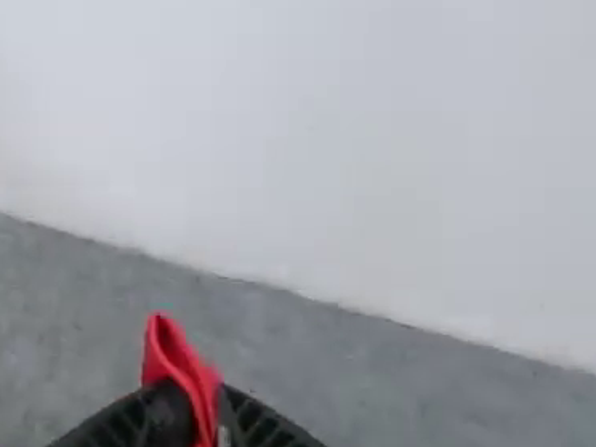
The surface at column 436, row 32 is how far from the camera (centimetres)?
41.4 centimetres

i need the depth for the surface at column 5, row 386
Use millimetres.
381 millimetres

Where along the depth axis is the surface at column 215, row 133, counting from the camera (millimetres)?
453 millimetres

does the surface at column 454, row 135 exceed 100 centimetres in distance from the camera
No

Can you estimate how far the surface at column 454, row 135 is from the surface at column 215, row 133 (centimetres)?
14.7 centimetres

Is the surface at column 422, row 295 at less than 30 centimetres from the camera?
No

